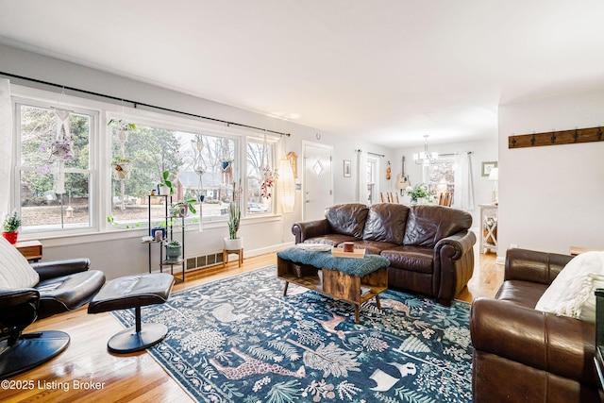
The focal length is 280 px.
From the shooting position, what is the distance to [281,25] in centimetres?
219

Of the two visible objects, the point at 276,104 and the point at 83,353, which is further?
the point at 276,104

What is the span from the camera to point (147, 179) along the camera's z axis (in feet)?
11.5

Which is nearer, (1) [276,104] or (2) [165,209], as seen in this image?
(2) [165,209]

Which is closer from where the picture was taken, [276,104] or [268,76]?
[268,76]

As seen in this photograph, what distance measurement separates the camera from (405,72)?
9.98ft

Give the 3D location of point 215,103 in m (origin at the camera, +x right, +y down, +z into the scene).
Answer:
(-1.27, -1.44, 4.10)

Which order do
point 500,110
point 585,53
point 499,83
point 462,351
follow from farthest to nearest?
point 500,110
point 499,83
point 585,53
point 462,351

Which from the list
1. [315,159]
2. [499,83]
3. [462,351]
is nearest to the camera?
[462,351]

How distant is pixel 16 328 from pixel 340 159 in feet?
19.0

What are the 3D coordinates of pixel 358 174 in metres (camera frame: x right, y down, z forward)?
(1.44, -0.70, 7.15)

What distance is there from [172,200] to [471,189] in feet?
23.3

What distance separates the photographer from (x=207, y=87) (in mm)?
3547

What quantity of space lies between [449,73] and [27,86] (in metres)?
4.23

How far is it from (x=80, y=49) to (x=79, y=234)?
71.3 inches

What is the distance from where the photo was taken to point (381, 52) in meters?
2.61

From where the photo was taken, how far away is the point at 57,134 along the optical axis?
274 centimetres

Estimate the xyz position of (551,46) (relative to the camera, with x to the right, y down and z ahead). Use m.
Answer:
(2.22, -1.38, 2.48)

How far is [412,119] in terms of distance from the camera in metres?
5.06

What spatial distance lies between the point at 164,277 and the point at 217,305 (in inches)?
26.9

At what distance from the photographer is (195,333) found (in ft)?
7.07

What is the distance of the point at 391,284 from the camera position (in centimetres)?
305

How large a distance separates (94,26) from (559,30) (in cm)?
372
